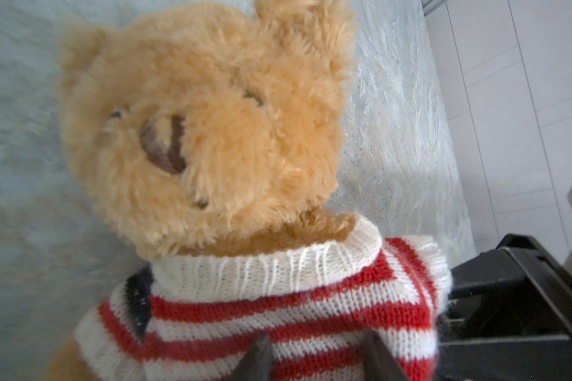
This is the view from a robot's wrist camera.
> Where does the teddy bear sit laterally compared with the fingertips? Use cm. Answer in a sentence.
I need to move sideways to line up with the teddy bear, and the move is 3.9 cm to the left.
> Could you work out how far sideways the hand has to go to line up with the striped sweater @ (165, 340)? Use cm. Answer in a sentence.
Seen from the wrist camera, the striped sweater is offset from the fingertips by 5.8 cm to the left.
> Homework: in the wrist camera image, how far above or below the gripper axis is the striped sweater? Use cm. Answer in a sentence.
Relative to where the jaws point in the wrist view, the striped sweater is 0.4 cm up.
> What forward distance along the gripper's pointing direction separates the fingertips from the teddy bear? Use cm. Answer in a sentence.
Only counting the approach direction, the teddy bear is forward of the fingertip plane by 3.3 cm.
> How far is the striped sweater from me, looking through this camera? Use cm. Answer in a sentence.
In camera coordinates, the striped sweater has a depth of 9.2 cm.
